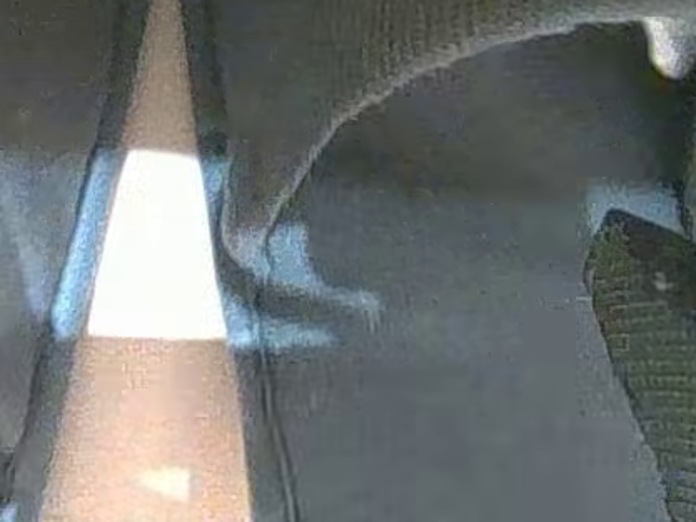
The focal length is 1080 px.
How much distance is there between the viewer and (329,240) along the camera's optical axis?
191mm

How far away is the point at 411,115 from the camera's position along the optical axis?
19.0cm

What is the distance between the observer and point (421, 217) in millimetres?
194

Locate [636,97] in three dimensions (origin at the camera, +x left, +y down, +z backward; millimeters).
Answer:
(-47, -28, -200)

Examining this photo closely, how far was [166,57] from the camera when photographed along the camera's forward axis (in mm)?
196

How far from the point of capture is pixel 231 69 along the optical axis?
0.181 metres

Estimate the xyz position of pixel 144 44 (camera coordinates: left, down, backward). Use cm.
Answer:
(3.8, -4.0, -19.5)

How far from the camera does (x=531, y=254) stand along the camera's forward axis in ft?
0.646

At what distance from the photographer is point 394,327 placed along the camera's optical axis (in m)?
0.192

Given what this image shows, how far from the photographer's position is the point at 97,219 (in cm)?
18.7

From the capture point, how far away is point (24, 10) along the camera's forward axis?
0.536ft
